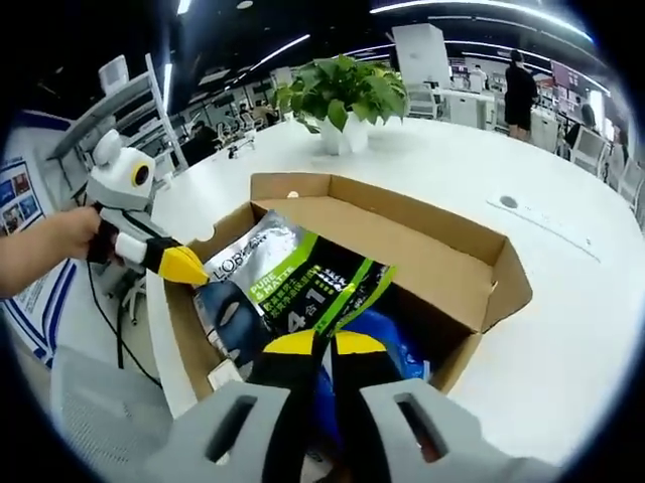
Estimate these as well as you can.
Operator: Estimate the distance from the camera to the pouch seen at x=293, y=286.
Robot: 152 mm
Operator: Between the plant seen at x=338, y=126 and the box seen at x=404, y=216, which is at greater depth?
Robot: the plant
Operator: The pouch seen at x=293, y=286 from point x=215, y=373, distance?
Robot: 101 mm
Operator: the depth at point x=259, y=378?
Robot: 59 mm
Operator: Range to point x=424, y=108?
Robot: 2387 mm
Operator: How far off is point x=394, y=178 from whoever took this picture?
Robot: 421 mm
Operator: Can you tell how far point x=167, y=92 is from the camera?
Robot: 3517 mm
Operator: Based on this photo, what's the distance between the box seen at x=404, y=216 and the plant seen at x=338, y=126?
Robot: 287 mm
